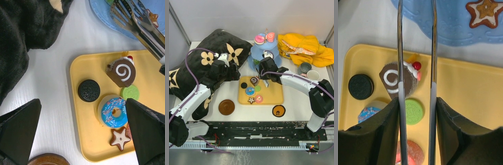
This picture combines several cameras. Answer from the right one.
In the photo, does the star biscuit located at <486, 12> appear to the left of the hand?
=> nope
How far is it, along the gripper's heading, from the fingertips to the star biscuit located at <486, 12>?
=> The star biscuit located at <486, 12> is 11.6 cm ahead.
